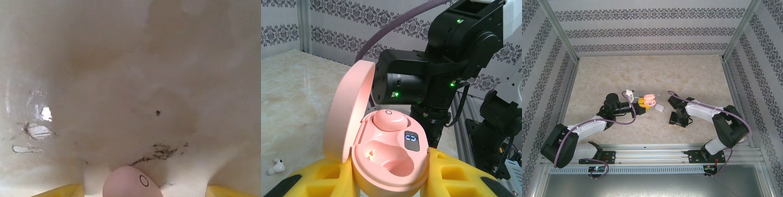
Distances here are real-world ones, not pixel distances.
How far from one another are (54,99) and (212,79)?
0.04 meters

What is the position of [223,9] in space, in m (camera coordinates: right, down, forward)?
(0.022, -0.021, 0.061)

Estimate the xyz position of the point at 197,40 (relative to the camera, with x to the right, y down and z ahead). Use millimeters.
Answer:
(17, -14, 65)

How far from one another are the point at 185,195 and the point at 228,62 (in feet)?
0.16

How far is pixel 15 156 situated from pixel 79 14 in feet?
0.18

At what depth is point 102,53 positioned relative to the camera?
70mm

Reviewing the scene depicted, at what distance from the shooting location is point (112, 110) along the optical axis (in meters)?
0.08

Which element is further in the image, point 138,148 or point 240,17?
point 138,148

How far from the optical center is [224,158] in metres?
0.08

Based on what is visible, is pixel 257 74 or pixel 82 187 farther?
pixel 82 187

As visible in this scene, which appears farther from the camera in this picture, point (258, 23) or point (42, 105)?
point (42, 105)

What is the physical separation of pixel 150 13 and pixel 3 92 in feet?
0.16

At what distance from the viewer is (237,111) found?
0.07m

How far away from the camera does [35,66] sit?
2.94 inches

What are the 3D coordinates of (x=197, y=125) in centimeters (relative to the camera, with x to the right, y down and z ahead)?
(2.0, 0.8, 7.7)

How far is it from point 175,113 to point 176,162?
1.9 centimetres

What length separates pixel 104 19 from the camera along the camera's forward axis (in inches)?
2.59

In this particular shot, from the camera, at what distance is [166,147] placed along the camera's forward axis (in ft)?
0.27

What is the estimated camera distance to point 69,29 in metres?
0.07

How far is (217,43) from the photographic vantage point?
0.07m
